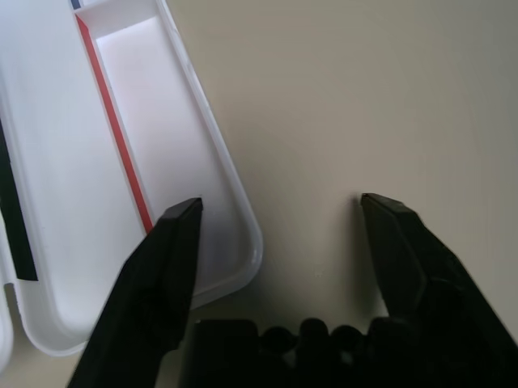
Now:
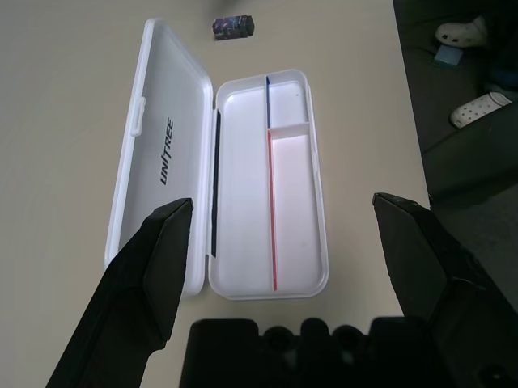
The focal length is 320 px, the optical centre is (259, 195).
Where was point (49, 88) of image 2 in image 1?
out of view
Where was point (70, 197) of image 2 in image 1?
out of view
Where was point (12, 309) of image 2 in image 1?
out of view
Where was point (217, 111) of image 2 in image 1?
out of view
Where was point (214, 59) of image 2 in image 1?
out of view
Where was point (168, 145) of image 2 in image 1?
out of view
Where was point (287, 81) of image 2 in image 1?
out of view
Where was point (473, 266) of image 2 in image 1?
on the gripper
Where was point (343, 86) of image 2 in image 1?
out of view
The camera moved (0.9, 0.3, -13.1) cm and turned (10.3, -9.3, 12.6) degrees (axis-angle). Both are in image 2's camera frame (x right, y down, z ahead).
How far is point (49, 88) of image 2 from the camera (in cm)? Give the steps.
Same point in image 1: out of view, so can't triangulate
Depth by eye ≈ 38.0 cm
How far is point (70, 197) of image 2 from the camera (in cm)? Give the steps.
Same point in image 1: out of view, so can't triangulate
Depth by eye ≈ 30.7 cm
